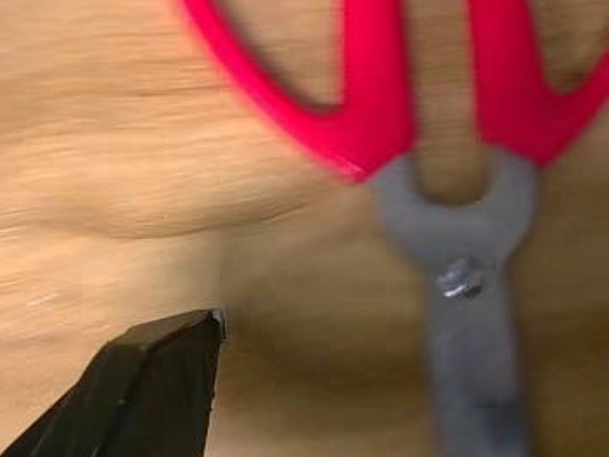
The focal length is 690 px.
The red scissors @ column 376, row 49 appears at a camera distance of 112 millimeters.
The distance from the camera to the surface at column 45, row 428 is 71 millimeters.
Measured from the camera, the surface at column 426, row 30 is 116 millimeters away.
In camera coordinates, the surface at column 576, row 225 has a depth of 107 millimeters.
The surface at column 390, row 236 is at a depth of 108 millimeters.
From the lens, the surface at column 421, row 149 is about 112 millimeters away.
The distance between the lens and the surface at column 49, row 291 is 118 millimeters.
The surface at column 490, row 352 has a depth from the camera of 100 millimeters.
